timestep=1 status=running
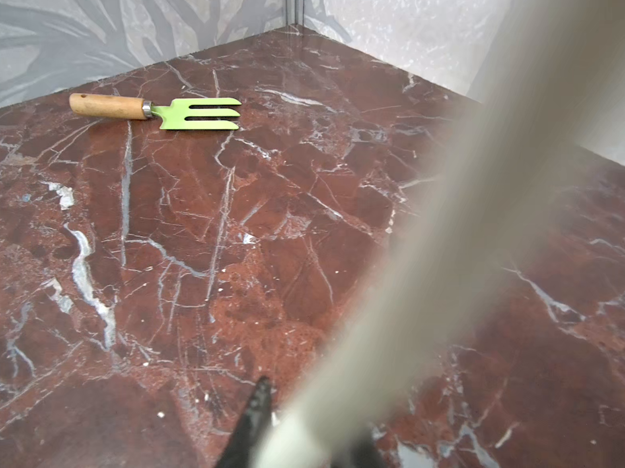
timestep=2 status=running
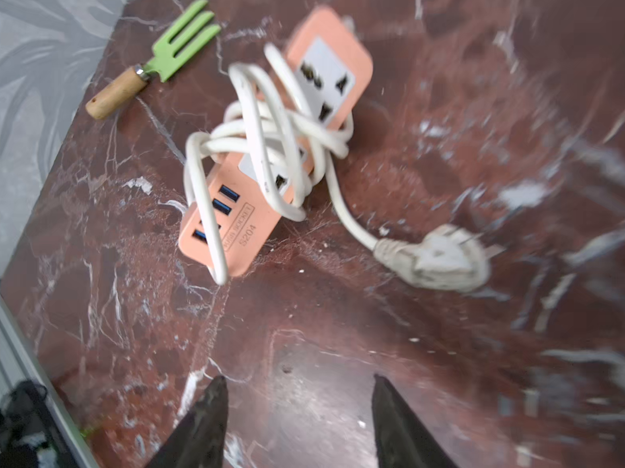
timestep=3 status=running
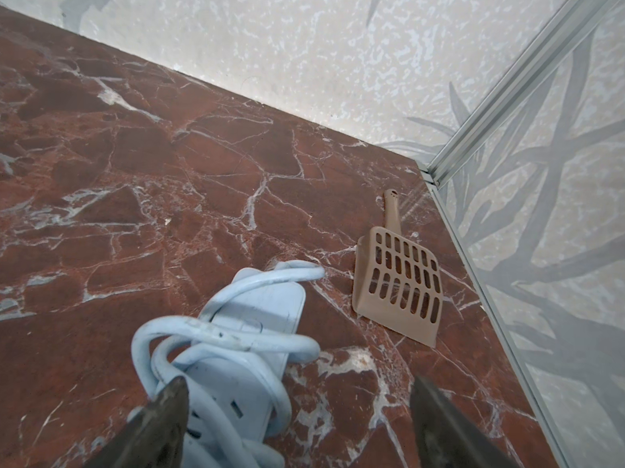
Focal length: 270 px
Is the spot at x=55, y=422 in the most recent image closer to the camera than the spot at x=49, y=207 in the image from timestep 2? yes
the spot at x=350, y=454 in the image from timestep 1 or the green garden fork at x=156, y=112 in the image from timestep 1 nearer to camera the spot at x=350, y=454 in the image from timestep 1
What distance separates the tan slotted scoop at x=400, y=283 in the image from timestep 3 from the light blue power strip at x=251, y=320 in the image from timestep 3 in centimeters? 16.1 centimeters
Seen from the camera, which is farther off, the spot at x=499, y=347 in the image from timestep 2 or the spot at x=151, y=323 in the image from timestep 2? the spot at x=151, y=323 in the image from timestep 2
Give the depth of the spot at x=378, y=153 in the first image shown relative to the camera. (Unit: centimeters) 29.9 centimeters
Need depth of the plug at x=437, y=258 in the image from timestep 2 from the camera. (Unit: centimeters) 14.0 centimeters
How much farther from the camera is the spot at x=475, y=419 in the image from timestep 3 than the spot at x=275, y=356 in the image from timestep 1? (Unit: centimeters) 5.7 centimeters
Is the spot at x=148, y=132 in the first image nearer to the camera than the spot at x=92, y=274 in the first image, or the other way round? the spot at x=92, y=274 in the first image
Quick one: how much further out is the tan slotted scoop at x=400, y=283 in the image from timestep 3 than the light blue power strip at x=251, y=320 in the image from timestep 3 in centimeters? 11.3 centimeters
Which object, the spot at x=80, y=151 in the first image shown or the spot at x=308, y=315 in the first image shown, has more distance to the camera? the spot at x=80, y=151 in the first image shown
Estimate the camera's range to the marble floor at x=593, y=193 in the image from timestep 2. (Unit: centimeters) 15.0 centimeters
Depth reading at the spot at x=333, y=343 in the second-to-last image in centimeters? 18.2 centimeters
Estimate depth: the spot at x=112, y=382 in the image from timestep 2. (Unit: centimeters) 25.0 centimeters
